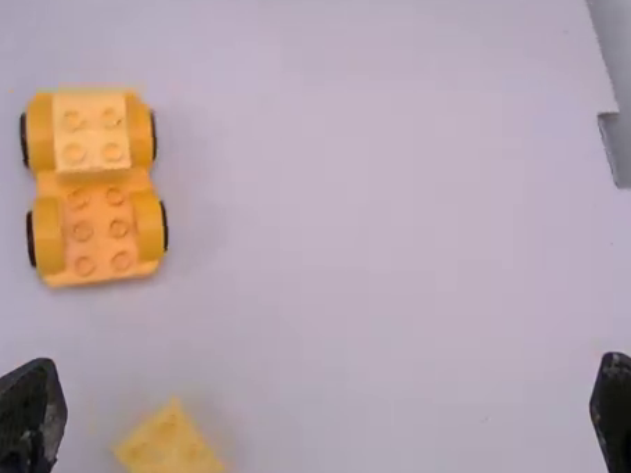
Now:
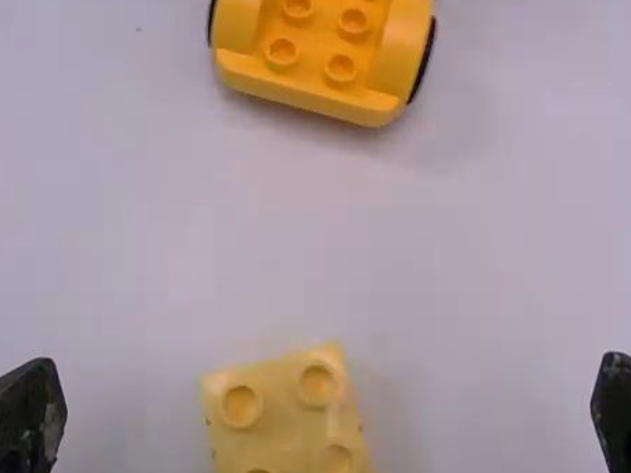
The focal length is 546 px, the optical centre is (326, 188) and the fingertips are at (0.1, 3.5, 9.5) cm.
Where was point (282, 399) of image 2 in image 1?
[155, 442]
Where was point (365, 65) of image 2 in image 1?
[134, 248]
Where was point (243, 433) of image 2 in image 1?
[143, 466]
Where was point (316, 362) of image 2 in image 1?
[167, 418]
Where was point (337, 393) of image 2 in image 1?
[181, 429]
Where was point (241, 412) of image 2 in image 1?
[139, 457]
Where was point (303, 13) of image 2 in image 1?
[85, 233]
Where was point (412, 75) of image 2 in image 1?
[162, 242]
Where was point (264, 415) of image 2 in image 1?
[150, 453]
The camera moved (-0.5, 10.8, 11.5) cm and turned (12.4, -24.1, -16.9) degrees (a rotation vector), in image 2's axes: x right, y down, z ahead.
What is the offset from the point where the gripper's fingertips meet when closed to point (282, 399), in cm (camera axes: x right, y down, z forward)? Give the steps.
Same point in image 1: (155, 442)
Lens distortion: small
With the camera's turn undone = (155, 442) rotated by (-12.4, 24.1, 16.9) degrees = (294, 545)
Shift in y = 545 - 399 = 146 px
Pixels from centre = 545 - 188 = 357 px
Depth = (focal length * move down - pixels from centre * move ahead) / shift = (546 * 10.8 - 357 * 11.5) / 146 = (5896.8 - 4105.5) / 146 = 1791.3 / 146 = 12.3 cm
Right of the camera = (x - centre x) * depth / focal length = (282 - 326) * 12.3 / 546 = -1.0 cm
Down from the camera = (y - centre y) * depth / focal length = (399 - 188) * 12.3 / 546 = 4.8 cm
Offset = (right, down, depth) - fingertips = (-1.0, 4.8, 12.3) - (0.1, 3.5, 9.5) = (-1.1, 1.3, 2.8) cm
If I closed now, would that point be between the fingertips? no
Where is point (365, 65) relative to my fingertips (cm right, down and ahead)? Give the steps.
Same point in image 1: (134, 248)
Lens distortion: small
With the camera's turn undone = (134, 248) rotated by (-12.4, 24.1, 16.9) degrees = (340, 340)
Shift in y = 340 - 65 = 275 px
Pixels from centre = 340 - 188 = 152 px
Depth = (focal length * move down - pixels from centre * move ahead) / shift = (546 * 10.8 - 152 * 11.5) / 275 = (5896.8 - 1748) / 275 = 4148.8 / 275 = 15.1 cm
Right of the camera = (x - centre x) * depth / focal length = (365 - 326) * 15.1 / 546 = 1.1 cm
Down from the camera = (y - centre y) * depth / focal length = (65 - 188) * 15.1 / 546 = -3.4 cm
Offset = (right, down, depth) - fingertips = (1.1, -3.4, 15.1) - (0.1, 3.5, 9.5) = (1.0, -6.9, 5.6) cm
If I closed now, would that point be between the fingertips? no
